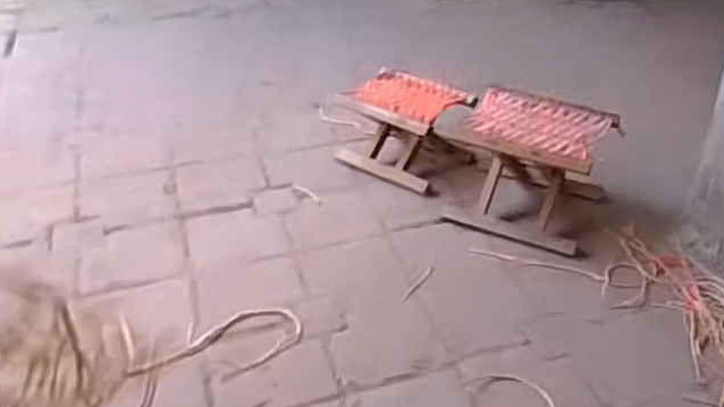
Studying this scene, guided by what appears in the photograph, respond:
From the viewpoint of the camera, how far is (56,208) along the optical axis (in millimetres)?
1747

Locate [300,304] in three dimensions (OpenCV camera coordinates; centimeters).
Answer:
(-11.4, 19.9, 143.6)

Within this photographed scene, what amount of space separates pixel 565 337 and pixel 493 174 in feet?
1.574

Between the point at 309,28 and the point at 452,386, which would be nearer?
the point at 452,386

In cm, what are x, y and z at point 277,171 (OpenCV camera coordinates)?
(-20.3, -7.9, 185.9)

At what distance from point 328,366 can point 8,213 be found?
2.880 feet

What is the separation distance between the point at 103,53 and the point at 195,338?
5.036 ft

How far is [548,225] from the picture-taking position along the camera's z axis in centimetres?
160.8

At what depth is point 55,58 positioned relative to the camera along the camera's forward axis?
2.525m

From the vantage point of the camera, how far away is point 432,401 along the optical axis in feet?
3.913

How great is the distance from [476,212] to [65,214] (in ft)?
3.018

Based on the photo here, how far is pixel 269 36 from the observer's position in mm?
2756

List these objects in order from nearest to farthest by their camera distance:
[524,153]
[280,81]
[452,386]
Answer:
[452,386] → [524,153] → [280,81]

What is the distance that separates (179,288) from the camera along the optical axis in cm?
149.0

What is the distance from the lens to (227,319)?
140.0 centimetres

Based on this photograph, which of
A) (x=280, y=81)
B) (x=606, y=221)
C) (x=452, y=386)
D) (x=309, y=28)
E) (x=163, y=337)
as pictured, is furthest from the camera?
(x=309, y=28)

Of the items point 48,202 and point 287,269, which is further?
point 48,202

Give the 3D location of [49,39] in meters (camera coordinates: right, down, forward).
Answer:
(-1.039, -0.558, 2.661)

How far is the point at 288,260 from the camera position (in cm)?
156.0

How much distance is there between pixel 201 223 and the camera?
1.681m

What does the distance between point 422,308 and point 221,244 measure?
482 millimetres

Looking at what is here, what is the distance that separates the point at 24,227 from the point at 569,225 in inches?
47.69

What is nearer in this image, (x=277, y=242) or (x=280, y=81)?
(x=277, y=242)
